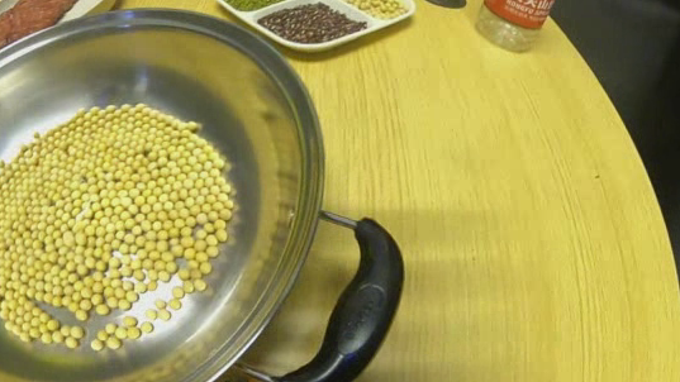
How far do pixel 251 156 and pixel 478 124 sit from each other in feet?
0.574

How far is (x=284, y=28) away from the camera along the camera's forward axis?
322 mm

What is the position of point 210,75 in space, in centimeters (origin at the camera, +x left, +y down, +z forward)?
(7.2, -7.8, 22.1)

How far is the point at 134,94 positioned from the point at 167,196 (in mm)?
91

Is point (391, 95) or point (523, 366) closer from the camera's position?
point (523, 366)

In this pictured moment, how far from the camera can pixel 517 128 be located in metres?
0.294

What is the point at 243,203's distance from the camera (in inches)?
8.18

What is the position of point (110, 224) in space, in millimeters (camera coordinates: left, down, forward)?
(127, 20, 202)

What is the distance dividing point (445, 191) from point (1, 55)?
0.317 metres

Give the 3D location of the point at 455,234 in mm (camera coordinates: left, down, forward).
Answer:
(-70, 28, 236)

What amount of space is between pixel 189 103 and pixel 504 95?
9.72 inches

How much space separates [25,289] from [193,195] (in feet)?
0.386

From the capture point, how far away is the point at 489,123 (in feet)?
0.962

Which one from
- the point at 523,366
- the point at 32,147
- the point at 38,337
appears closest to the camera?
the point at 38,337

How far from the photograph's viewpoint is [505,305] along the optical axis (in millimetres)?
212

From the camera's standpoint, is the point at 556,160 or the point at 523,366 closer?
the point at 523,366

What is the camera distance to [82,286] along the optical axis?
180 mm

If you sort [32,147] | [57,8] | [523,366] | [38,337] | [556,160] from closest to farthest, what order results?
[38,337] < [523,366] < [32,147] < [556,160] < [57,8]

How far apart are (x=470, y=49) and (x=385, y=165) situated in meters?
0.184

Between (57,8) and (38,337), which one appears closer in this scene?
(38,337)

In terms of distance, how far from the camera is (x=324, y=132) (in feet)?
0.896

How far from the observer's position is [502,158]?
0.898ft

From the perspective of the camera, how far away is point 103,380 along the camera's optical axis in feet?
0.486
